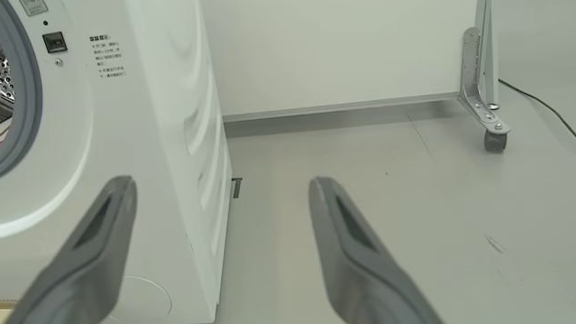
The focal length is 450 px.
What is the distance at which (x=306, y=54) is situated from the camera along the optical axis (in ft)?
3.458

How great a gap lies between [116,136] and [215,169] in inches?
12.75

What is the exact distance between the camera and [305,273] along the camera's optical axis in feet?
2.525

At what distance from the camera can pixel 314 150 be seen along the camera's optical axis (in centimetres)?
112.5

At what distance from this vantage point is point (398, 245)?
81.8cm

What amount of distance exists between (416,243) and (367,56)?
0.457m

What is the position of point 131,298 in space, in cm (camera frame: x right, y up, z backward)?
(-22.2, -19.3, -60.0)

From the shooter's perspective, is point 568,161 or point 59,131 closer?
point 59,131

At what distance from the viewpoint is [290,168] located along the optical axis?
3.488ft

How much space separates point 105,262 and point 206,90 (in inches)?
29.51

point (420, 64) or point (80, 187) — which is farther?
point (420, 64)

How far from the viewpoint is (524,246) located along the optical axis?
801mm

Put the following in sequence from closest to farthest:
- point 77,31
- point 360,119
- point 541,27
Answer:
point 77,31, point 360,119, point 541,27

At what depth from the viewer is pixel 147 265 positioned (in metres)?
0.577

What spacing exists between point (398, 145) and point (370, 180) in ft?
0.543

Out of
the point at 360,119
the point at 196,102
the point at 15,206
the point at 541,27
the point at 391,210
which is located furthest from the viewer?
the point at 541,27

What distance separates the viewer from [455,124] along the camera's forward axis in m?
1.181

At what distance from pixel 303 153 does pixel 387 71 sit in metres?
0.266

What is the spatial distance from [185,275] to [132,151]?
0.202 meters

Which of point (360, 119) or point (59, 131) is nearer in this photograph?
point (59, 131)

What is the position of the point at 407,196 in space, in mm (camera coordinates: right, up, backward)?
(231, -68, -941)

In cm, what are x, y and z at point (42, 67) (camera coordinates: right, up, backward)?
(-26.3, 10.4, -44.7)

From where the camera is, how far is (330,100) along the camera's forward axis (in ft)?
3.687
